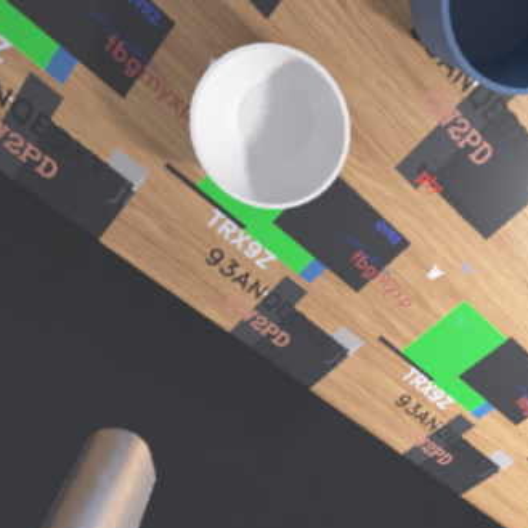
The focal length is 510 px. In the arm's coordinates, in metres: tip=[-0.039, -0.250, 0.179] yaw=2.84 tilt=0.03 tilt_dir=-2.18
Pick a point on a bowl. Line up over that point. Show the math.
Bowl: at (270, 125)
Where the gripper would land: (345, 153)
Gap right in the image ≈ -0.052 m
Gap up in the image ≈ 0.009 m
Image right, in the arm's axes = (cos(yaw), sin(yaw)) = (cos(2.84), sin(2.84)) = (-0.955, 0.297)
Image up, in the arm's axes = (-sin(yaw), cos(yaw)) = (-0.297, -0.955)
Move = gap right × image right + gap up × image up = -0.052 × (-0.955, 0.297) + 0.009 × (-0.297, -0.955) = (0.047, -0.024) m
Target = tip + move = (-0.039, -0.250) + (0.047, -0.024) = (0.008, -0.274) m
Length of the move = √(0.047² + (-0.024)²) = 0.053 m
Lined up before the move (within 0.02 m)? 0.053 ≥ 0.02, so no
